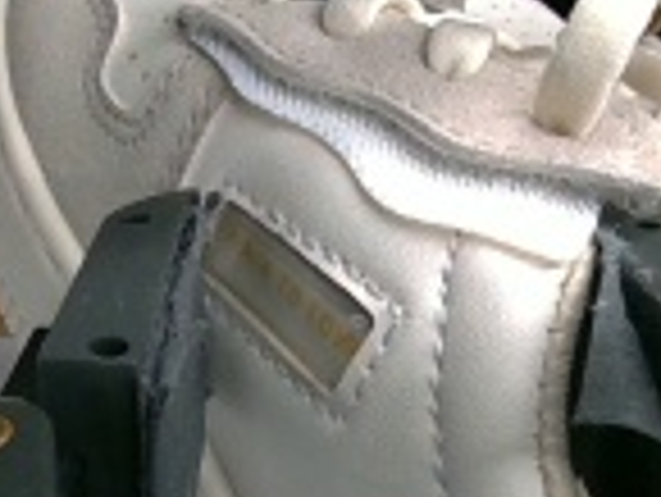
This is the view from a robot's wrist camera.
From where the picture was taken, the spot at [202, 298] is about 9.8 centimetres away.
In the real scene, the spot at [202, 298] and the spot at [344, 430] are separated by 1.9 centimetres, point to point.
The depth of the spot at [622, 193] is 9.9 centimetres.
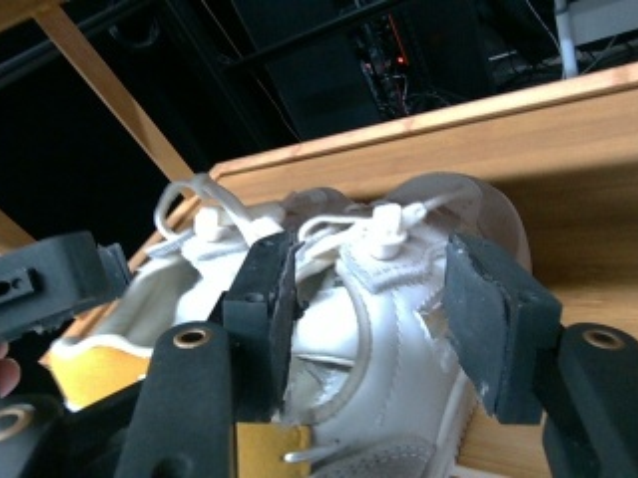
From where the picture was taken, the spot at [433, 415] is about 8.9 centimetres away.
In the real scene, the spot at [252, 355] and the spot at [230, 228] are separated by 7.6 centimetres, point to point.
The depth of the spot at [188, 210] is 37.7 centimetres.
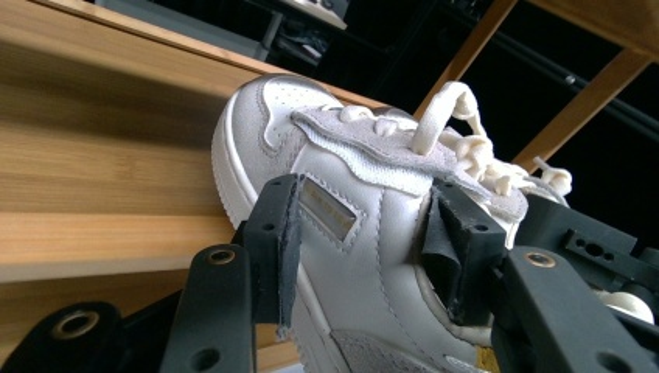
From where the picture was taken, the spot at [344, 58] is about 145.1 centimetres away.
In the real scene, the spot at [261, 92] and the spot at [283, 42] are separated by 182.3 centimetres, point to point.
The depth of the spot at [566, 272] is 6.3 centimetres.
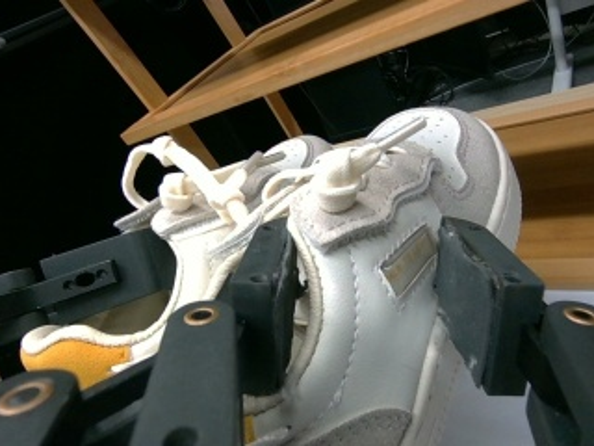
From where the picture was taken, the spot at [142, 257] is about 13.9 centimetres away.
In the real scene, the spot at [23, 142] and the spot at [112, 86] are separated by 27.9 centimetres, point to point.
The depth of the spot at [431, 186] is 11.7 centimetres.
